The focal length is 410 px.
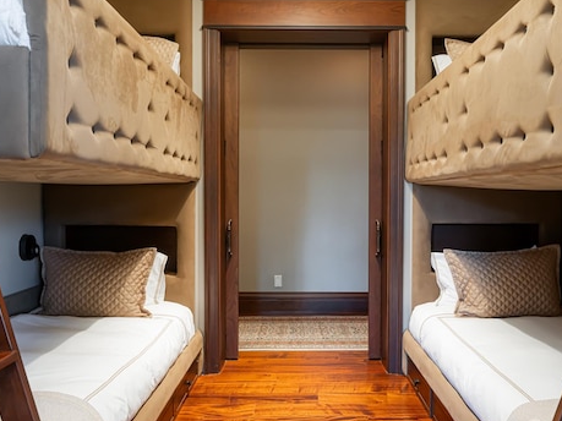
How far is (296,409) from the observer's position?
2128mm

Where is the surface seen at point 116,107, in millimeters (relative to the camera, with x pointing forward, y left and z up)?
(1396, 532, 339)

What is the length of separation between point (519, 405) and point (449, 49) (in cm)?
188

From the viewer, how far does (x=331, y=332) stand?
337 centimetres

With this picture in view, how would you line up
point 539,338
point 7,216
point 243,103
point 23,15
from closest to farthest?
point 23,15 → point 539,338 → point 7,216 → point 243,103

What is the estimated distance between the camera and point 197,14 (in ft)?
8.47

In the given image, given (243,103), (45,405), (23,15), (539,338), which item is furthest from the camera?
(243,103)

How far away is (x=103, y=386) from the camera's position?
142cm

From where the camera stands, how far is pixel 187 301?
2.57m

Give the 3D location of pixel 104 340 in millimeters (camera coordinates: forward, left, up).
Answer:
(1835, 746, -556)

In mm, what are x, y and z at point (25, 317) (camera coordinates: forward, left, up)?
(2230, 1298, -547)

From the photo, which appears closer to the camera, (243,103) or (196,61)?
(196,61)

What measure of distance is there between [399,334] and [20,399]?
204cm

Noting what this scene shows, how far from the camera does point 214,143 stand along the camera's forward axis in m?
2.60

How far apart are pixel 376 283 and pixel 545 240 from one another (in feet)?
3.56

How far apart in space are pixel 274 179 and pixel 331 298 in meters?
1.24

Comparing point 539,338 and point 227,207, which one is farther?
point 227,207

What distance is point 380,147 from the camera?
8.71 feet

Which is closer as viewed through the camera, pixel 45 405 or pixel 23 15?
pixel 23 15

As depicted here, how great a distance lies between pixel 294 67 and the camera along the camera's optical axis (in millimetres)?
3867

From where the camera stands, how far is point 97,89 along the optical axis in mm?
1257

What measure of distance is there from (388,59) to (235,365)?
2.19 metres

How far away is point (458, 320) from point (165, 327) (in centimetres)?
147
